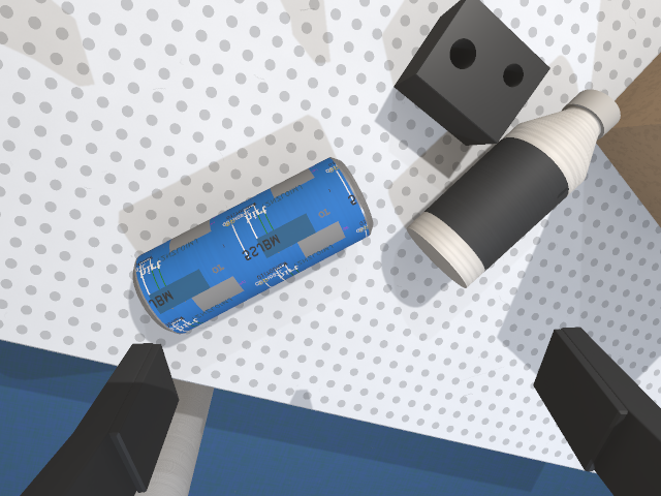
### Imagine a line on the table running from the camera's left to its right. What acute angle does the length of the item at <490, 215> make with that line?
about 43°

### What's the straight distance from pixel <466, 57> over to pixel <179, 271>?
about 20.4 centimeters

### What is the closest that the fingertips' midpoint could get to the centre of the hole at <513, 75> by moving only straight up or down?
about 15.7 centimeters

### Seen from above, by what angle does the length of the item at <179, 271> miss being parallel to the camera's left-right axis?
about 26°

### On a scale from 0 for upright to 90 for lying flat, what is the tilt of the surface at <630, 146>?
about 0°

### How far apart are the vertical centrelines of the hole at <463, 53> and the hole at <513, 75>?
about 3.3 centimeters

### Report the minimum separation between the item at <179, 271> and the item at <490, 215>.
about 2.6 centimeters

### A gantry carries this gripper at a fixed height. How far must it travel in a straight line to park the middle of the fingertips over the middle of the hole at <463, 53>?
about 14.3 centimeters

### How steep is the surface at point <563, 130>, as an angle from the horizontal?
about 44°

